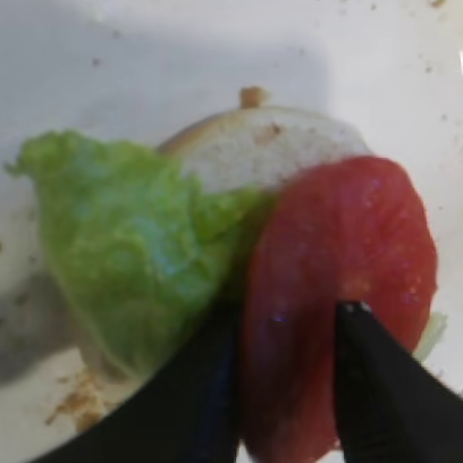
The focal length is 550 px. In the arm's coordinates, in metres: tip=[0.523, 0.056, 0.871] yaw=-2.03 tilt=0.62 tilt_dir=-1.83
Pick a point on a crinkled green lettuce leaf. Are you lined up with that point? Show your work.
Crinkled green lettuce leaf: at (123, 244)
Where the gripper would land, going straight down: (292, 341)
Error right in the picture ≈ -0.033 m
Error up in the picture ≈ 0.027 m
Picture right, in the arm's axes = (cos(yaw), sin(yaw)) = (cos(-2.03), sin(-2.03)) = (-0.443, -0.896)
Picture up, in the arm's axes = (-sin(yaw), cos(yaw)) = (0.896, -0.443)
Move = error right × picture right + error up × picture up = -0.033 × (-0.443, -0.896) + 0.027 × (0.896, -0.443) = (0.039, 0.018) m
Target = tip + move = (0.523, 0.056) + (0.039, 0.018) = (0.562, 0.074) m
Length of the move = √(0.039² + 0.018²) = 0.043 m
Lined up (within 0.02 m)? 0.043 ≥ 0.02, so no
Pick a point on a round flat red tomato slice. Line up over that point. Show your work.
Round flat red tomato slice: at (336, 289)
Where the gripper would land, going straight down: (292, 341)
Error right in the picture ≈ 0.010 m
Error up in the picture ≈ 0.011 m
Picture right, in the arm's axes = (cos(yaw), sin(yaw)) = (cos(-2.03), sin(-2.03)) = (-0.443, -0.896)
Picture up, in the arm's axes = (-sin(yaw), cos(yaw)) = (0.896, -0.443)
Move = error right × picture right + error up × picture up = 0.010 × (-0.443, -0.896) + 0.011 × (0.896, -0.443) = (0.005, -0.014) m
Target = tip + move = (0.523, 0.056) + (0.005, -0.014) = (0.528, 0.042) m
Length of the move = √(0.005² + (-0.014)²) = 0.015 m
Already lined up (within 0.02 m)? 0.015 < 0.02, so yes
